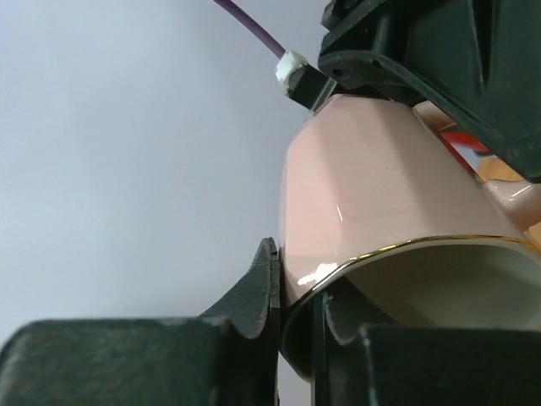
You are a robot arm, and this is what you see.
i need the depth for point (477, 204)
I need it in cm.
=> 9.6 centimeters.
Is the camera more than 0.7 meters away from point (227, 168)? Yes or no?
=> No.
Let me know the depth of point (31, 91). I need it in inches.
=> 19.6 inches.
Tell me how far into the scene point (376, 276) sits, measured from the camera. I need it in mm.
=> 129 millimeters.
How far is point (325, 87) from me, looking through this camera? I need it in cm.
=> 20.4 centimeters.
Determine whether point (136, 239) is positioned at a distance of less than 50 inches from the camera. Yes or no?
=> Yes.
